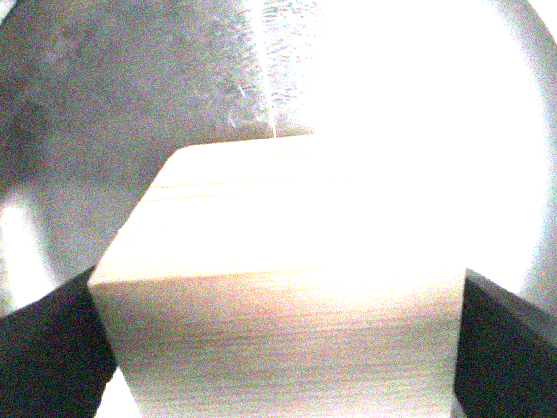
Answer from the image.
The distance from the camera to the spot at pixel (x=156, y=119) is 18.3 cm.
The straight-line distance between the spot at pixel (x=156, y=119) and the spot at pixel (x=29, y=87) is 4.9 cm.
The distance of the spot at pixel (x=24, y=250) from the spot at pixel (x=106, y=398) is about 8.0 cm.
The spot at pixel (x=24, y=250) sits 19.0 cm from the camera.
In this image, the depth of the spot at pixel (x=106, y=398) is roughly 20.5 cm.
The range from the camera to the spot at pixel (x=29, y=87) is 17.3 cm.
